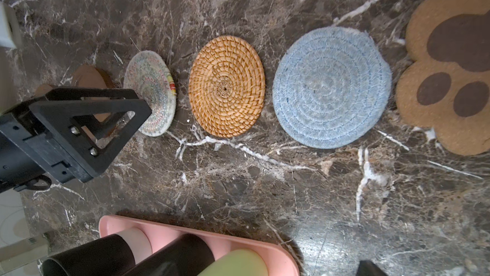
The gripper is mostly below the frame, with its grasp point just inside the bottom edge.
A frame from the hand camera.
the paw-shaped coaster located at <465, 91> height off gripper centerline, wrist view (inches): up 2.8
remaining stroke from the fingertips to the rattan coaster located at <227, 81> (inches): 6.9
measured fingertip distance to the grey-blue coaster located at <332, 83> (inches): 6.3
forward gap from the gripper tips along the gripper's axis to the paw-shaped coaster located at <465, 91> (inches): 3.5
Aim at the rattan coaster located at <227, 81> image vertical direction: up
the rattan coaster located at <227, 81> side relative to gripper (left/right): left
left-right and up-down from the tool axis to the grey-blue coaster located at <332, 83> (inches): right 2.5 and up 2.8
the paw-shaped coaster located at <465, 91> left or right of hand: right
